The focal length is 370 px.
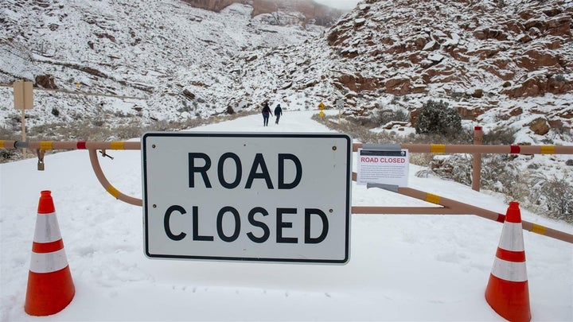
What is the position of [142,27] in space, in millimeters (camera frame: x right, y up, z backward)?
(-26331, 24507, -68562)

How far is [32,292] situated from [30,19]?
6755 centimetres

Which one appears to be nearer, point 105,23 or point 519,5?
point 519,5

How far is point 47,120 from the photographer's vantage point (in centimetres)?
2681

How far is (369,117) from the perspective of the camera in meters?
28.8

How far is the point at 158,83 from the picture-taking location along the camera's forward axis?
181 feet

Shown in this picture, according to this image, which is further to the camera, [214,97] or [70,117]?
[214,97]

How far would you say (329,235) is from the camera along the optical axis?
90.9 inches

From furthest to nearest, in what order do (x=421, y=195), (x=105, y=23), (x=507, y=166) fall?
(x=105, y=23), (x=507, y=166), (x=421, y=195)

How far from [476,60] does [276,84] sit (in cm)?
2448

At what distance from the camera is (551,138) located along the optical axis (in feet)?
50.6

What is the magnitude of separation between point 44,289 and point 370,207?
2.46 m

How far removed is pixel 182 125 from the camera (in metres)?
25.3

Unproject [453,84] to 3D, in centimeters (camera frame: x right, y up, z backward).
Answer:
(1638, 751, -3675)

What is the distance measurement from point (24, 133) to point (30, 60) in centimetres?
3666

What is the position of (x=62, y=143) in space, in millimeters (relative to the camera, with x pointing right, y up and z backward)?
(-1872, 146, -3125)

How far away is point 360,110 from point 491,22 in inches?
843

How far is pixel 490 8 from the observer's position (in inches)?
1779

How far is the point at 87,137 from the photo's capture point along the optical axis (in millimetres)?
16969

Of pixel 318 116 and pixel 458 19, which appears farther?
pixel 458 19

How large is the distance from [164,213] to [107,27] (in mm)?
69161

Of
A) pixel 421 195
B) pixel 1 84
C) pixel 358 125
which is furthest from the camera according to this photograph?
pixel 1 84

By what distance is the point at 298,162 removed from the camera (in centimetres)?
229
